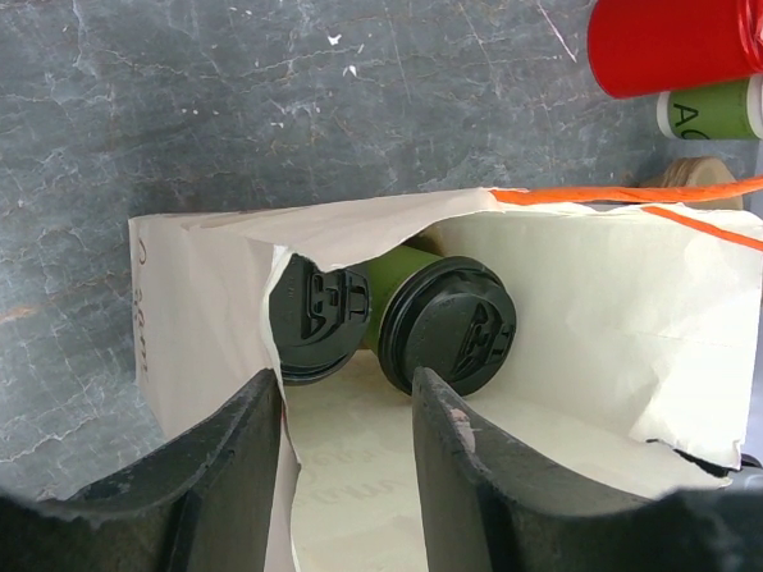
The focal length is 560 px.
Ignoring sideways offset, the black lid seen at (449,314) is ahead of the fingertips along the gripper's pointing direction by 11.7 cm.
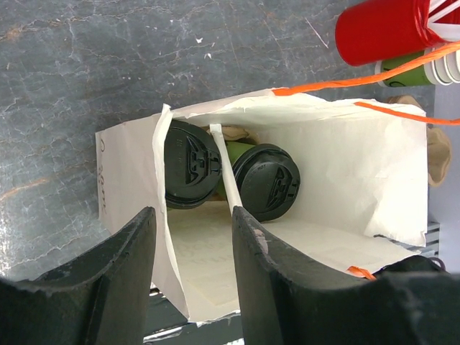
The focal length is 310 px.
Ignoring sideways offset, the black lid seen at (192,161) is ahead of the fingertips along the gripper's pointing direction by 12.0 cm.
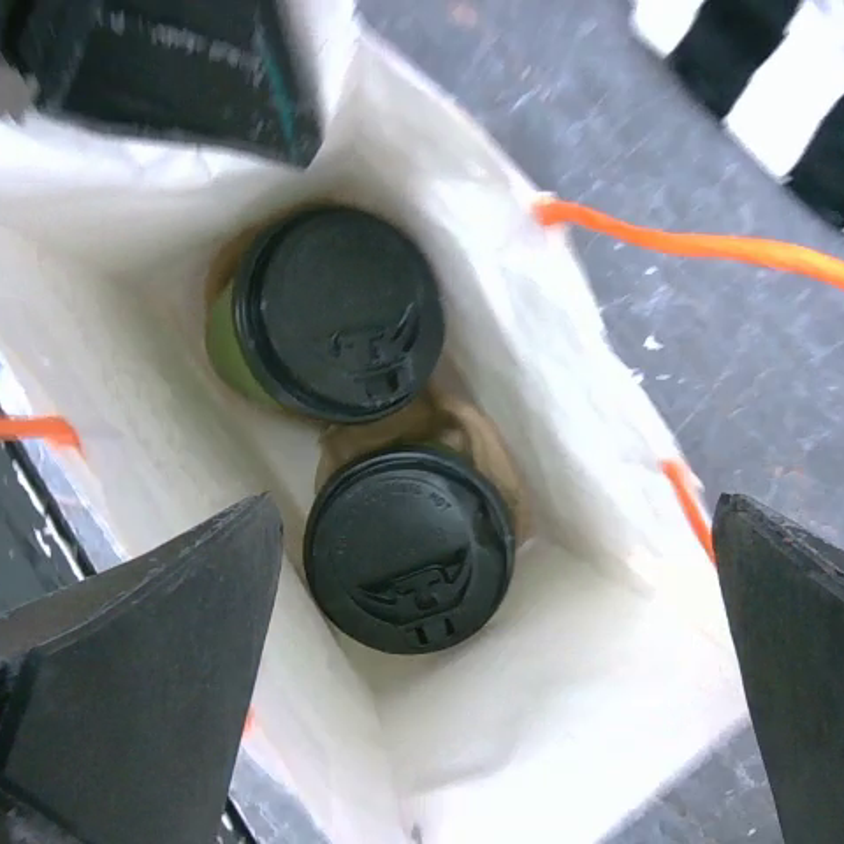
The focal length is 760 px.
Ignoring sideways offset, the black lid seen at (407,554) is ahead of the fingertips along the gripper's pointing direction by 7.6 cm.
